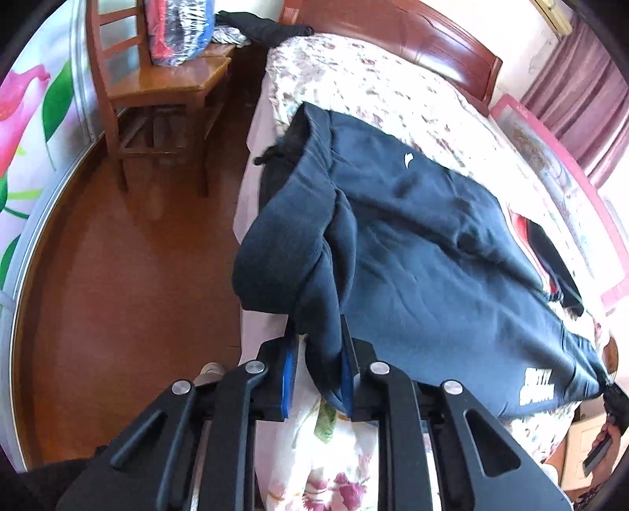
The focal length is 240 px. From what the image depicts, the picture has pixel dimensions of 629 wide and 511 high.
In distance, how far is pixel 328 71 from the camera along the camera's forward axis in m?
0.499

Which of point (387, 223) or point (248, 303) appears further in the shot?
point (387, 223)

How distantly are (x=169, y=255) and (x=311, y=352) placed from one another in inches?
29.52

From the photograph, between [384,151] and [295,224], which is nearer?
[295,224]

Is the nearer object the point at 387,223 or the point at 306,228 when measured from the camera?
the point at 306,228

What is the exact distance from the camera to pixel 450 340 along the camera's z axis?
0.611 ft

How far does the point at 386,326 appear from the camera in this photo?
173mm

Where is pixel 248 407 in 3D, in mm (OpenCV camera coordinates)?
(-19, 42, 60)

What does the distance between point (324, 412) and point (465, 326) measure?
0.522ft

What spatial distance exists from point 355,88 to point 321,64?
0.221 meters

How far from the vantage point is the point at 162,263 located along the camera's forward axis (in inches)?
26.34

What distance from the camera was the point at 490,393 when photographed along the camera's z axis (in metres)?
0.168

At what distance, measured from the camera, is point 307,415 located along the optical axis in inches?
5.08

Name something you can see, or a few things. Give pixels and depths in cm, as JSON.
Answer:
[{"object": "floral bed", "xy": [374, 87], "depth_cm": 57.1}, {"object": "wooden chair", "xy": [157, 87], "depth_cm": 43.2}]

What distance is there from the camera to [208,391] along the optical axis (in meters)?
0.070

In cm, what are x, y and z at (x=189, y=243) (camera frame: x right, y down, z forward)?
(-41.4, -7.0, 72.7)

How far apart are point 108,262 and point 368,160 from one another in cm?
84.4

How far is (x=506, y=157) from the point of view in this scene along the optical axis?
77.1cm
